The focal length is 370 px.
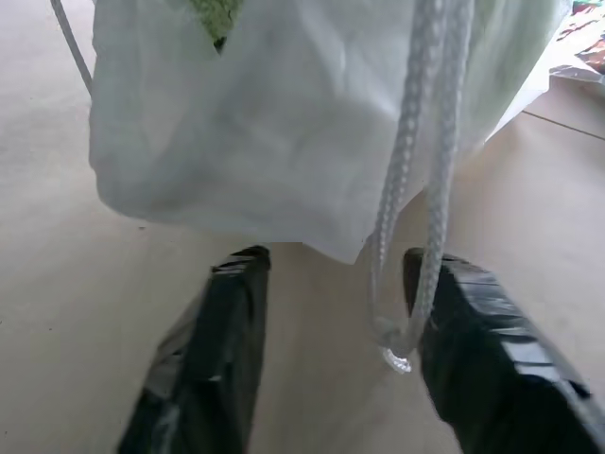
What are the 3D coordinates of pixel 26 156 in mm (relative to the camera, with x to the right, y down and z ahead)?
(-140, -36, 190)

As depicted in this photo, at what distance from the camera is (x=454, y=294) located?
69mm

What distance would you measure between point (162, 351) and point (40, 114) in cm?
21.3

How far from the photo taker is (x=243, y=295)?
74 mm

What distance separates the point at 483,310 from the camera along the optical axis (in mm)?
64

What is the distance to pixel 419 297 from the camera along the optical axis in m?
0.07

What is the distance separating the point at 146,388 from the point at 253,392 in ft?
0.07

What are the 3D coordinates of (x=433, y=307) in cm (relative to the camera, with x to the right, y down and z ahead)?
(2.7, 1.6, 7.3)

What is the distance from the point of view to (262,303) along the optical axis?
0.09 m

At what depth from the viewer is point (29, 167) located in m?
0.18

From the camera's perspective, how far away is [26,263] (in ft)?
0.48

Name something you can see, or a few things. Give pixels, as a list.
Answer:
- hanging cord [416,190]

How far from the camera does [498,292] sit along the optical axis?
68mm

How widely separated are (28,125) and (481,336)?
24.4 cm

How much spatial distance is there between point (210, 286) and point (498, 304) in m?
0.05
